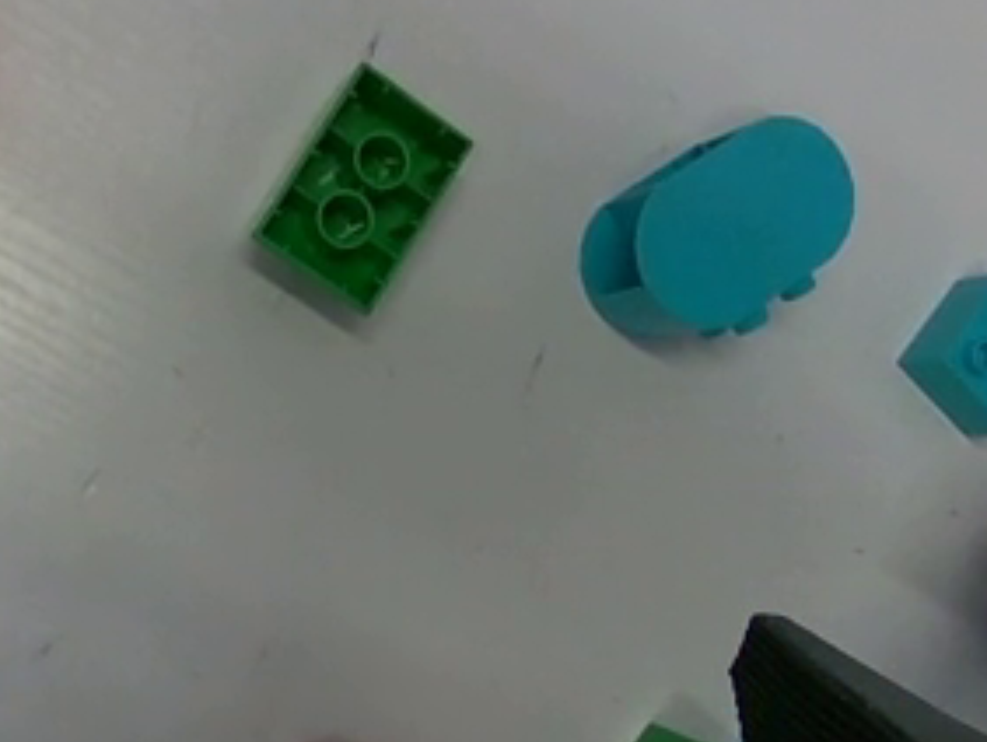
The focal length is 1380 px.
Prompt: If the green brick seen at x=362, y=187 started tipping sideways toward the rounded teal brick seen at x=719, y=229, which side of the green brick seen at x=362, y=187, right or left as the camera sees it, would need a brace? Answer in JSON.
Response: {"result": "right"}

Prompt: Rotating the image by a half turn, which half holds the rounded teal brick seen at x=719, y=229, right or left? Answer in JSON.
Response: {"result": "left"}

